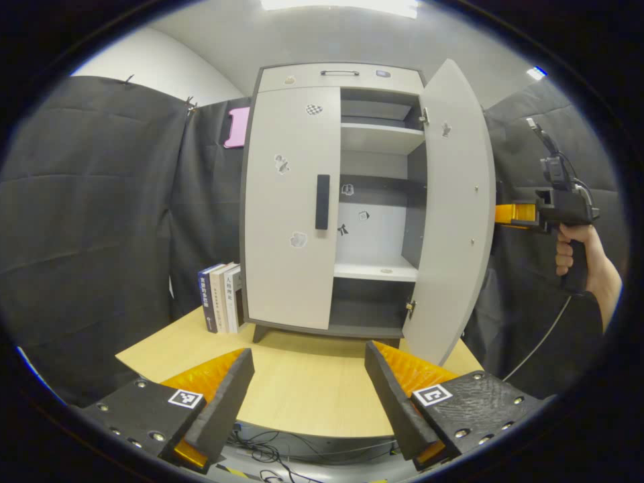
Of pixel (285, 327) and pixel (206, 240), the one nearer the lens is pixel (285, 327).
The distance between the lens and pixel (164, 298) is 36 inches.
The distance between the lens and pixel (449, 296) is 14 inches.
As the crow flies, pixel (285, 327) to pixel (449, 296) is 19 inches.
